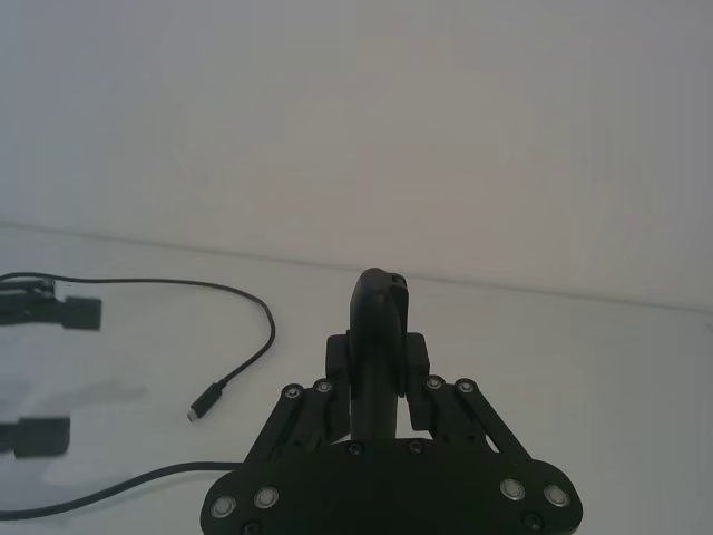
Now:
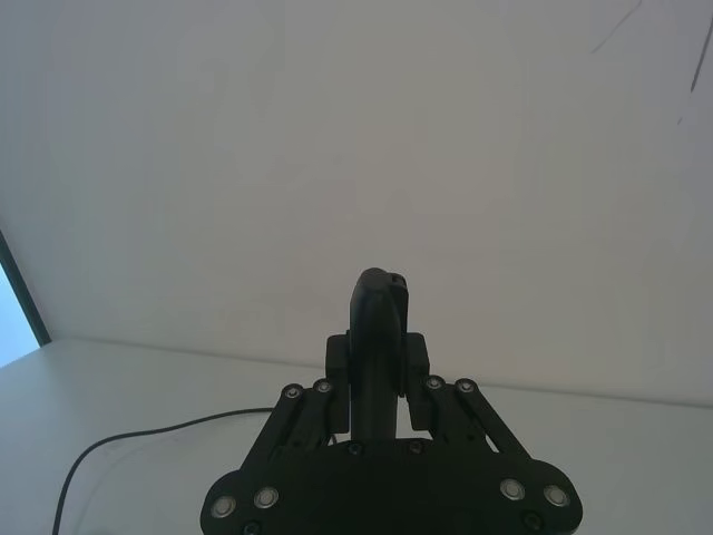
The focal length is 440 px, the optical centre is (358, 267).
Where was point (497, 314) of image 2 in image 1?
[435, 205]
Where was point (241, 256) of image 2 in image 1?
[180, 126]
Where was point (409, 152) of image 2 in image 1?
[373, 25]
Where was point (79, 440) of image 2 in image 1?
out of view
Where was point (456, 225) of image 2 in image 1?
[408, 109]
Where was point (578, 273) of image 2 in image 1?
[513, 168]
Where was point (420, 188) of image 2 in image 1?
[379, 66]
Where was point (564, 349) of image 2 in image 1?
[490, 242]
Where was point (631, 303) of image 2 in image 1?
[553, 200]
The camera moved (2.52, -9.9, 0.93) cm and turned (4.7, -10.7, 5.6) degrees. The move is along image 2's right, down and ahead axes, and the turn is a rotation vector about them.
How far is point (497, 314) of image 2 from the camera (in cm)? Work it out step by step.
Match in image 1: (435, 205)
Lens distortion: small
With the camera's turn undone = (435, 205) rotated by (-4.7, 10.7, -5.6) degrees = (517, 228)
Disparity in y = 228 - 314 = -86 px
Pixels from centre = 228 - 267 = -39 px
Depth = (focal length · move down - pixels from centre · move ahead) / disparity = (440 · (-9.9) - (-39) · 0.93) / (-86) = (-4356 - (-36.27)) / (-86) = -4319.73 / (-86) = 50.2 cm
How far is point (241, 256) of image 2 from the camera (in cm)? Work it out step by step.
Match in image 1: (180, 126)
Lens distortion: small
With the camera's turn undone = (180, 126) rotated by (-4.7, 10.7, -5.6) degrees = (262, 184)
Disparity in y = 184 - 256 = -72 px
Pixels from centre = 184 - 267 = -83 px
Depth = (focal length · move down - pixels from centre · move ahead) / disparity = (440 · (-9.9) - (-83) · 0.93) / (-72) = (-4356 - (-77.19)) / (-72) = -4278.81 / (-72) = 59.4 cm
